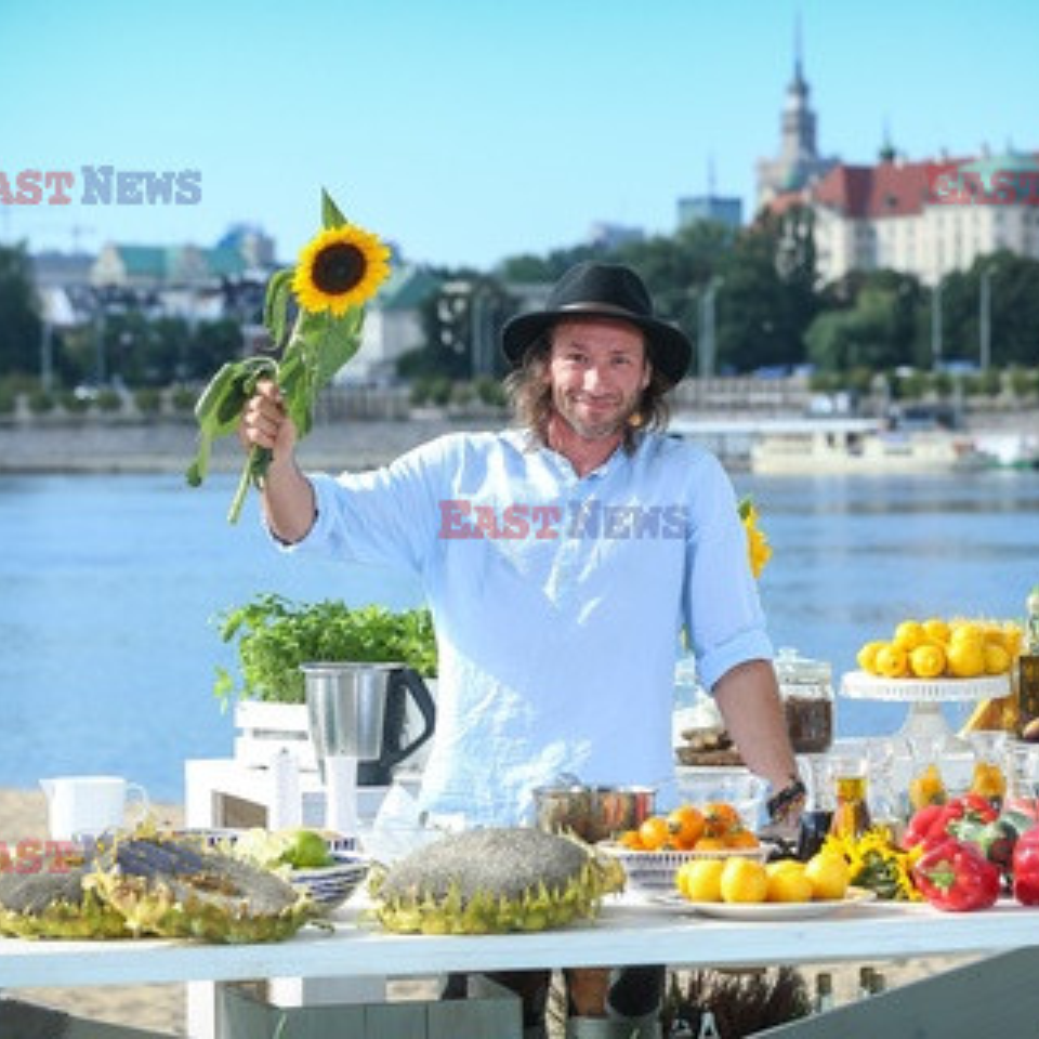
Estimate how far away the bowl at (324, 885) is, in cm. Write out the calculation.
Endpoints: (298, 888), (367, 860)
Real size ~ 8.9 cm
Size in pixels = sqrt((367 - 298)**2 + (888 - 860)**2) = 74 px
Focal length ~ 3320 px
Distance from the camera = focal length * real size / size in pixels = 3320 * 8.9 / 74 = 399.3 cm
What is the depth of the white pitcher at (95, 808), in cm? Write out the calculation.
Endpoints: (46, 812), (148, 795)
Real size ~ 14.2 cm
Size in pixels = sqrt((148 - 46)**2 + (812 - 795)**2) = 103 px
Distance from the camera = focal length * real size / size in pixels = 3320 * 14.2 / 103 = 457.7 cm
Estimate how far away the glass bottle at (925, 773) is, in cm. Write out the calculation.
Endpoints: (921, 736), (923, 809)
Real size ~ 9.9 cm
Size in pixels = sqrt((923 - 921)**2 + (809 - 736)**2) = 73 px
Distance from the camera = focal length * real size / size in pixels = 3320 * 9.9 / 73 = 450.2 cm
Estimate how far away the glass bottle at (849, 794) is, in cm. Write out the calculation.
Endpoints: (847, 751), (851, 838)
Real size ~ 11.3 cm
Size in pixels = sqrt((851 - 847)**2 + (838 - 751)**2) = 87 px
Distance from the camera = focal length * real size / size in pixels = 3320 * 11.3 / 87 = 431.2 cm
